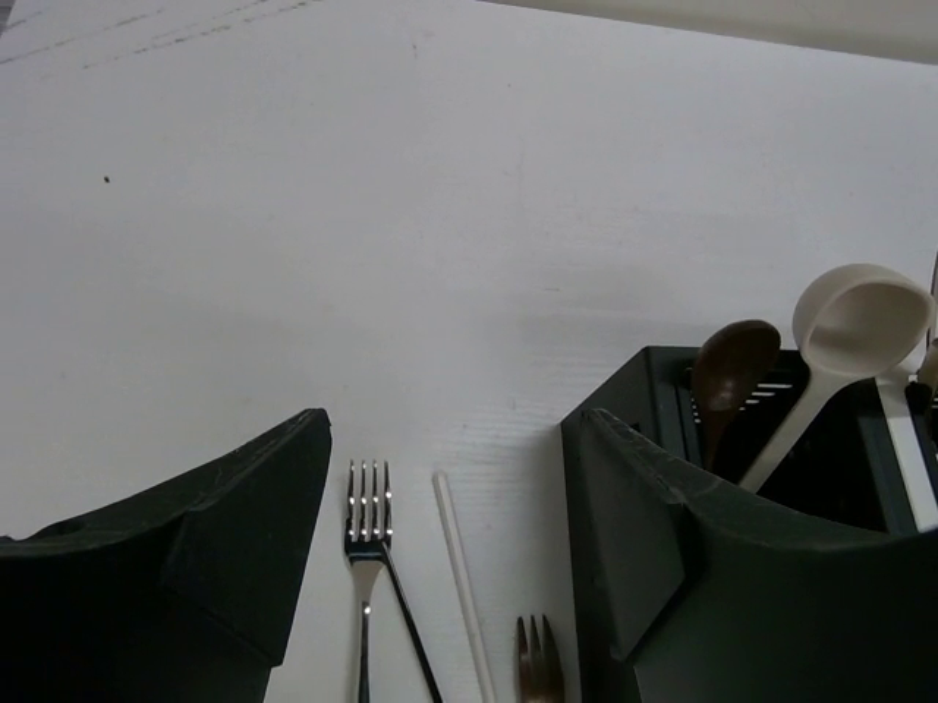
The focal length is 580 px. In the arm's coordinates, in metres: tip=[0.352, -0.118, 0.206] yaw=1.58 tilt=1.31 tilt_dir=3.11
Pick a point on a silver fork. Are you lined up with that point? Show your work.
Silver fork: pixel (370, 530)
Where the gripper would land, going straight down: (414, 524)
Error right in the picture ≈ -0.025 m
Error up in the picture ≈ -0.004 m
Picture right, in the arm's axes = (cos(yaw), sin(yaw)) = (cos(1.58), sin(1.58)) = (-0.009, 1.000)
Picture up, in the arm's axes = (-sin(yaw), cos(yaw)) = (-1.000, -0.009)
Move = error right × picture right + error up × picture up = -0.025 × (-0.009, 1.000) + (-0.004) × (-1.000, -0.009) = (0.004, -0.025) m
New position = tip + move = (0.352, -0.118) + (0.004, -0.025) = (0.356, -0.143) m
Distance to move = √(0.004² + (-0.025)²) = 0.025 m
Lined up (within 0.02 m)? 0.025 ≥ 0.02, so no
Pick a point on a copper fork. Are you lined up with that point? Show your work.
Copper fork: pixel (538, 659)
Where the gripper would land, going straight down: (414, 524)
Error right in the picture ≈ 0.068 m
Error up in the picture ≈ -0.070 m
Picture right, in the arm's axes = (cos(yaw), sin(yaw)) = (cos(1.58), sin(1.58)) = (-0.009, 1.000)
Picture up, in the arm's axes = (-sin(yaw), cos(yaw)) = (-1.000, -0.009)
Move = error right × picture right + error up × picture up = 0.068 × (-0.009, 1.000) + (-0.070) × (-1.000, -0.009) = (0.069, 0.069) m
New position = tip + move = (0.352, -0.118) + (0.069, 0.069) = (0.421, -0.049) m
Distance to move = √(0.069² + 0.069²) = 0.098 m
Lined up (within 0.02 m)? 0.098 ≥ 0.02, so no
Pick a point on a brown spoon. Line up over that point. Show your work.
Brown spoon: pixel (737, 358)
Where the gripper would land, going straight down: (414, 524)
Error right in the picture ≈ 0.114 m
Error up in the picture ≈ 0.044 m
Picture right, in the arm's axes = (cos(yaw), sin(yaw)) = (cos(1.58), sin(1.58)) = (-0.009, 1.000)
Picture up, in the arm's axes = (-sin(yaw), cos(yaw)) = (-1.000, -0.009)
Move = error right × picture right + error up × picture up = 0.114 × (-0.009, 1.000) + 0.044 × (-1.000, -0.009) = (-0.045, 0.114) m
New position = tip + move = (0.352, -0.118) + (-0.045, 0.114) = (0.307, -0.004) m
Distance to move = √((-0.045)² + 0.114²) = 0.123 m
Lined up to begin with (within 0.02 m)? 0.123 ≥ 0.02, so no
